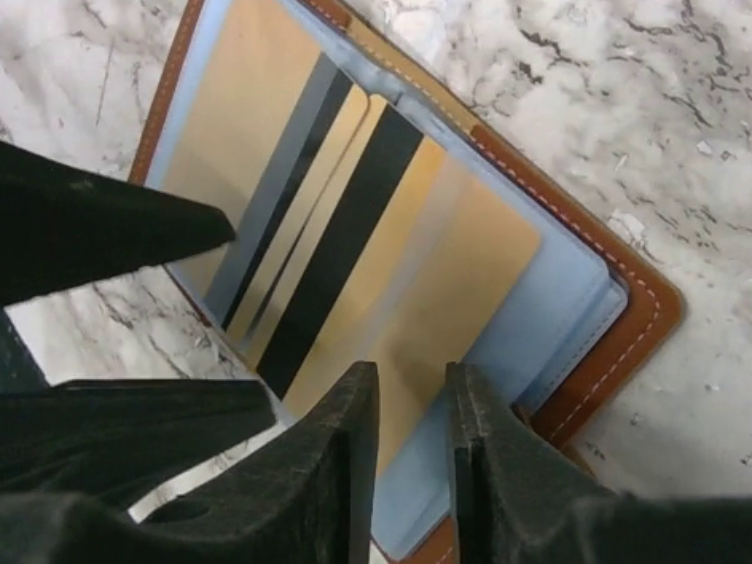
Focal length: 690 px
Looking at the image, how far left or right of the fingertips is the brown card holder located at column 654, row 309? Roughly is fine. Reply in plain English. That's 0.05 m right.
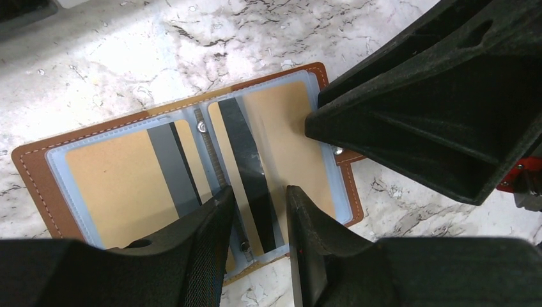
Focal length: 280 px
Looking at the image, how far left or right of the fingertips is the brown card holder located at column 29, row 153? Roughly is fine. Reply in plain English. That's 0.10 m left.
